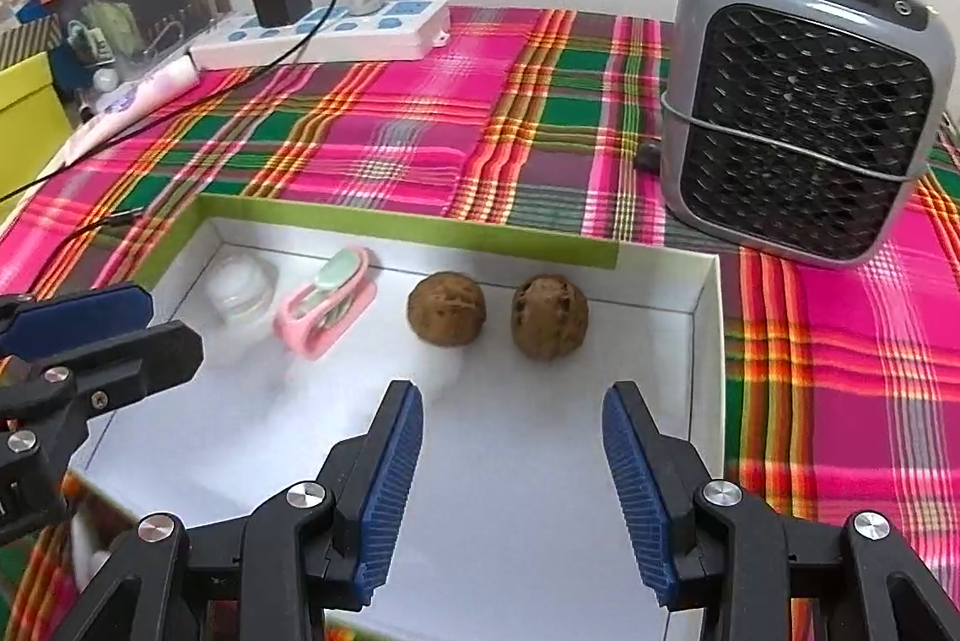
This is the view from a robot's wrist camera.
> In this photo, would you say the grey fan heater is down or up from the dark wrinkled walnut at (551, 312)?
up
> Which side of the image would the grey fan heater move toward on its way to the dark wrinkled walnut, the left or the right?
left
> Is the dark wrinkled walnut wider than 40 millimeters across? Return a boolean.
false
